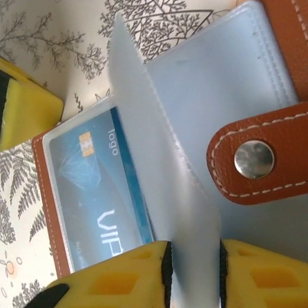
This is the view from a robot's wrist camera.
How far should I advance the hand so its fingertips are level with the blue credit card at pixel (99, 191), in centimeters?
3.6
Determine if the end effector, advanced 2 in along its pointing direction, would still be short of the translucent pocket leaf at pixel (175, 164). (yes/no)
no
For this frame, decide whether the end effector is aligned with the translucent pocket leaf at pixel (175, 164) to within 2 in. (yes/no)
yes
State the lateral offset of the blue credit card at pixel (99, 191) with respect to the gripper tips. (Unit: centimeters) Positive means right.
-4.3
